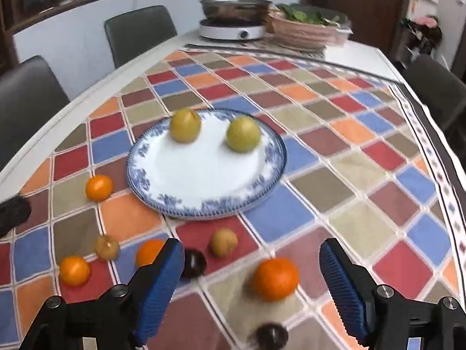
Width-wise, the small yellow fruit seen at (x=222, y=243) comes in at 2.3 cm.
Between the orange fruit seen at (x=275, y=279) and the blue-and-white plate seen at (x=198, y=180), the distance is 16.3 cm.
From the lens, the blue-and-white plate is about 30.2 cm away.
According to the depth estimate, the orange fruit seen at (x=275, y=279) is 18.9 cm from the camera.
